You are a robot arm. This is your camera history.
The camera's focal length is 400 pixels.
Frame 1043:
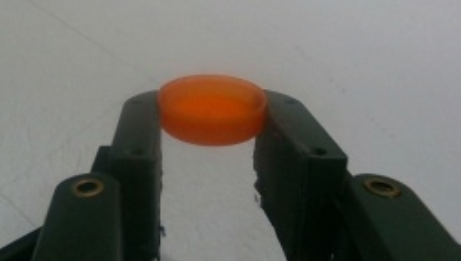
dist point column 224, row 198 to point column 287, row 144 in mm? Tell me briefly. Just about 88 mm.
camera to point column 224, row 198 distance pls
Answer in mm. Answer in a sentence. The depth is 168 mm.
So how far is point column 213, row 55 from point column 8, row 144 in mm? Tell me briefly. Straight line: 120 mm.
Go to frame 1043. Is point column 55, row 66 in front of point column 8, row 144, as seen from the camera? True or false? False.
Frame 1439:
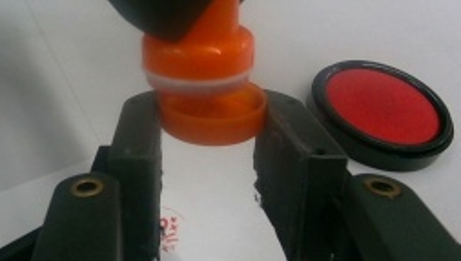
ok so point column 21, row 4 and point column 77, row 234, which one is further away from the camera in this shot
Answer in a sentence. The farther one is point column 21, row 4.
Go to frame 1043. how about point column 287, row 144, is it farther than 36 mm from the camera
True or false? True.
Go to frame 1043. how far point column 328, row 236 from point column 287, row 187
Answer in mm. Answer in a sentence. The distance is about 12 mm.
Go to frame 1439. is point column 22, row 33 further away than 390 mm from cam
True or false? False.
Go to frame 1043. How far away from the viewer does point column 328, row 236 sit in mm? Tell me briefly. 81 mm, roughly.
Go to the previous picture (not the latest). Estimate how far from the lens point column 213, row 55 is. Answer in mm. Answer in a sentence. The depth is 228 mm.
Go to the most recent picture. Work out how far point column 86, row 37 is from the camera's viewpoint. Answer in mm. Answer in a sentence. Its depth is about 230 mm.
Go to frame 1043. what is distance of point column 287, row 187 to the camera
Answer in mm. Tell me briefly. 85 mm from the camera.
